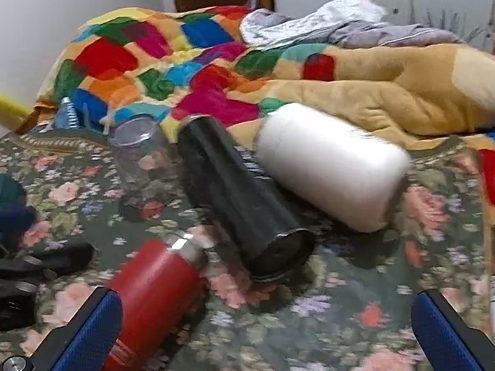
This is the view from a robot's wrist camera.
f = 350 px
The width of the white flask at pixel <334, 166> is 0.081 meters.
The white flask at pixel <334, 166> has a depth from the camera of 0.283 meters.
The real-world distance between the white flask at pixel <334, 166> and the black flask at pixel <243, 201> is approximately 0.080 meters.
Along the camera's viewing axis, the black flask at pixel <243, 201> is 0.278 meters out.
